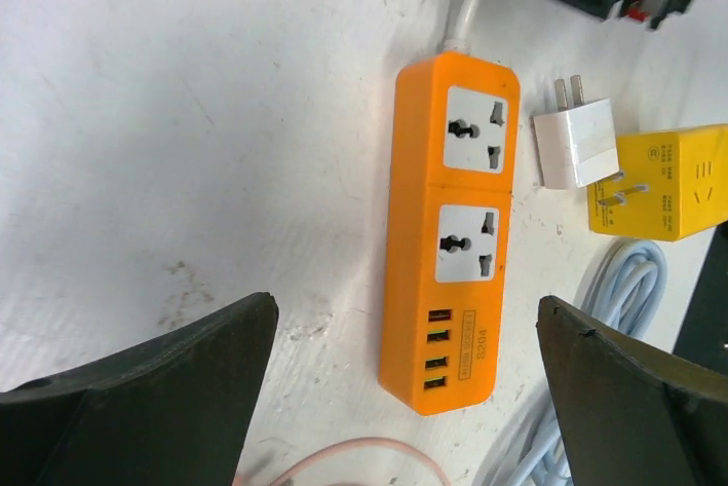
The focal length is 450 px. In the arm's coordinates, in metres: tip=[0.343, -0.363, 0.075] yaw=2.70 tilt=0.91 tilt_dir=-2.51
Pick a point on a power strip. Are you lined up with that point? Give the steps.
Power strip: pixel (457, 91)
Spot straight below the gripper: (339, 275)
Gap right in the image ≈ 0.039 m
Gap up in the image ≈ 0.078 m
Image right, in the arm's axes = (cos(yaw), sin(yaw)) = (cos(2.70), sin(2.70)) = (-0.904, 0.427)
Image up, in the arm's axes = (-sin(yaw), cos(yaw)) = (-0.427, -0.904)
Move = gap right × image right + gap up × image up = 0.039 × (-0.904, 0.427) + 0.078 × (-0.427, -0.904) = (-0.069, -0.054) m
Goal = tip + move = (0.343, -0.363) + (-0.069, -0.054) = (0.274, -0.417) m
Length of the move = √((-0.069)² + (-0.054)²) = 0.088 m
Lined up (within 0.02 m)? 0.088 ≥ 0.02, so no
